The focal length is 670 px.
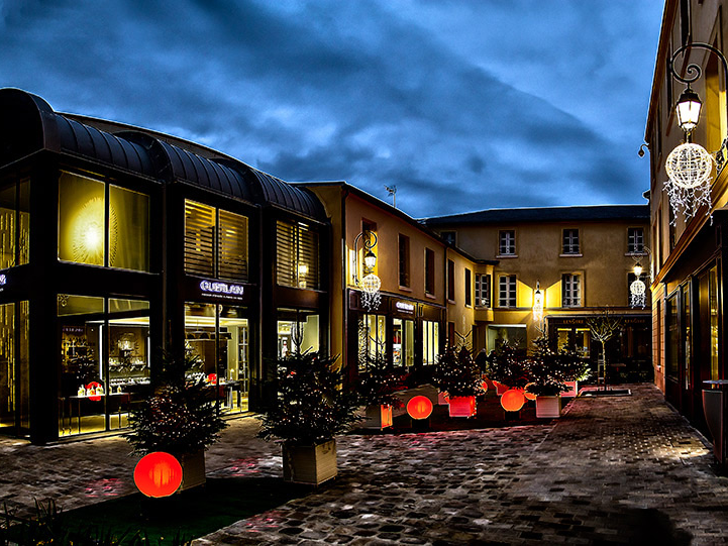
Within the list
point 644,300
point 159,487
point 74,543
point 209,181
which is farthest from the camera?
point 644,300

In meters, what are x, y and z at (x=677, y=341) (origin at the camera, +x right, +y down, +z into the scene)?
(8.30, 1.82, 17.33)

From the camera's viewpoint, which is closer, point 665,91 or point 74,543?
point 74,543

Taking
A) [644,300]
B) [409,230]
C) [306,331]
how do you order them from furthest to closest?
[644,300] → [409,230] → [306,331]

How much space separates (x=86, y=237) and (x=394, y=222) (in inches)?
484

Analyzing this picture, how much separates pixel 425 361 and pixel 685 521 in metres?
21.0

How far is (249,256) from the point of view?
713 inches

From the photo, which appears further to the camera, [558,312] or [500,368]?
[558,312]

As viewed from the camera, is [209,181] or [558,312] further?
[558,312]

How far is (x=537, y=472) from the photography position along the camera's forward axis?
9.55m

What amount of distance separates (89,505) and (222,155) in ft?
54.5

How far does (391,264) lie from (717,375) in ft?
46.4

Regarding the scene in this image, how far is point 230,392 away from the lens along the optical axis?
1787cm

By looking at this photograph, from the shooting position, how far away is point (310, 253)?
2037cm

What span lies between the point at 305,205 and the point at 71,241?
23.6 ft

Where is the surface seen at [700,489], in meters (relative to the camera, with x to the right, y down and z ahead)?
(4.17, 2.69, 8.08)

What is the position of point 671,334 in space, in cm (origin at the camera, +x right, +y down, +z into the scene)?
(883, 177, 1874)

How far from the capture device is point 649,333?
3565cm

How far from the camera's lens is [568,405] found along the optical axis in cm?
2013

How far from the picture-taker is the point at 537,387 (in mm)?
16107

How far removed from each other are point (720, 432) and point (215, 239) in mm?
12333

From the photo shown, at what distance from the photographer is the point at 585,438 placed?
41.9 feet

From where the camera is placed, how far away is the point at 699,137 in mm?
12606
